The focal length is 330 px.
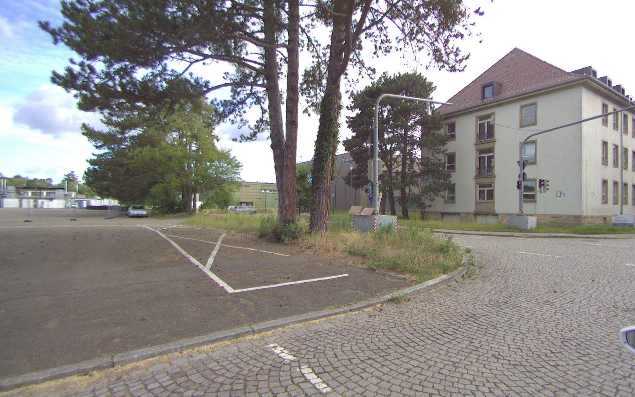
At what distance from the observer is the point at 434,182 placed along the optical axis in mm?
33756

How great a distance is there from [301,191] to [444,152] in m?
18.6

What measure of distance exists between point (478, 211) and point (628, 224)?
12.5 meters

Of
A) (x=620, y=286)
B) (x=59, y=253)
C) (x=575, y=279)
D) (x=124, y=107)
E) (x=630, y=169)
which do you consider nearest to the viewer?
(x=620, y=286)

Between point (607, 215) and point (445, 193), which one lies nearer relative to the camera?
point (607, 215)

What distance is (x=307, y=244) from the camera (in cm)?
1026

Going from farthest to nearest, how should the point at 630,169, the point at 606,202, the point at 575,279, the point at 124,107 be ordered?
the point at 630,169, the point at 606,202, the point at 124,107, the point at 575,279

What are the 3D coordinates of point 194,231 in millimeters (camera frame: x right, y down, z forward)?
(-5449, 1274, 14198)

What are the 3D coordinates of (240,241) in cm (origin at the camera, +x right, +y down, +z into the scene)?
(-271, 134, 1117)

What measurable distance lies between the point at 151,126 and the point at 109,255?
8.03 metres

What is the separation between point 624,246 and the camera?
12721 mm

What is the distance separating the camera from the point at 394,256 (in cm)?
715

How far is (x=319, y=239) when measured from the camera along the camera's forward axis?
10.4 meters

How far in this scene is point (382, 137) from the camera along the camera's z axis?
34411 mm

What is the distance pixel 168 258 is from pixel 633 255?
1376 cm

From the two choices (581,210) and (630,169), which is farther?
(630,169)

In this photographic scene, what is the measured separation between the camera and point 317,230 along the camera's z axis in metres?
11.5

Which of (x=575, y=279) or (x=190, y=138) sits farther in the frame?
(x=190, y=138)

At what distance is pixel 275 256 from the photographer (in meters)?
8.61

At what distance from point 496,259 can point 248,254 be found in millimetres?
7043

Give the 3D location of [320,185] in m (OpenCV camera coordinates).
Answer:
(0.02, -0.56, 12.28)

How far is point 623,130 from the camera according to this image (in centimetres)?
3429

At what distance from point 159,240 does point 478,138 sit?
3400 cm
